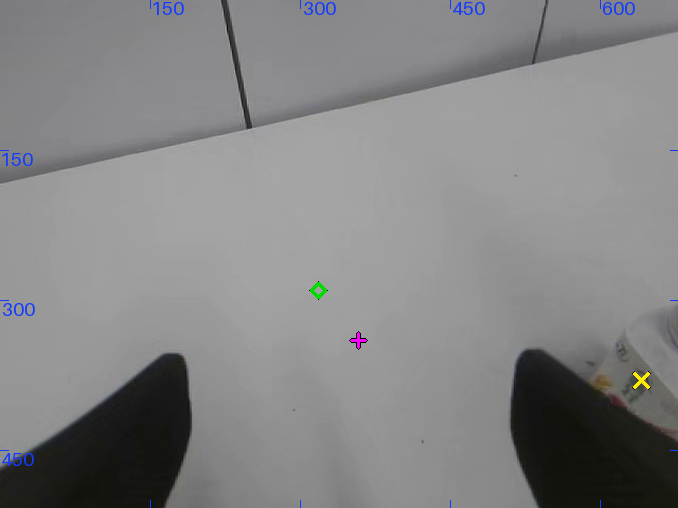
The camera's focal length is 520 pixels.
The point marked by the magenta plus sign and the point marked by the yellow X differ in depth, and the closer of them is the point marked by the yellow X.
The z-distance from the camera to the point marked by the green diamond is 409 mm.
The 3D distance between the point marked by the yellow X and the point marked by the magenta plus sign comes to 175 mm.
